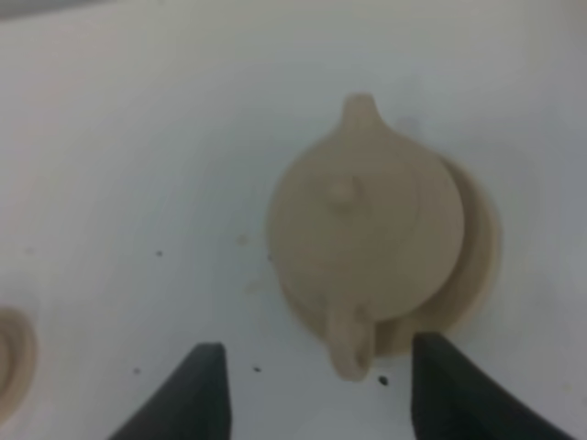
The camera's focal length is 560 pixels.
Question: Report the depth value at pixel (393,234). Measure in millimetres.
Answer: Around 249 mm.

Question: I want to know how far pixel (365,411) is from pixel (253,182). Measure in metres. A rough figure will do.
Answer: Approximately 0.15 m.

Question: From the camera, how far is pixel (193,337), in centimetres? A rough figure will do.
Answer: It's roughly 31 cm from the lens.

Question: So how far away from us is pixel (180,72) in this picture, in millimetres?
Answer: That's 400 mm.

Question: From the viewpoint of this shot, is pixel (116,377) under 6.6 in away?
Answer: No.

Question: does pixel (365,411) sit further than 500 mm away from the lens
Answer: No.

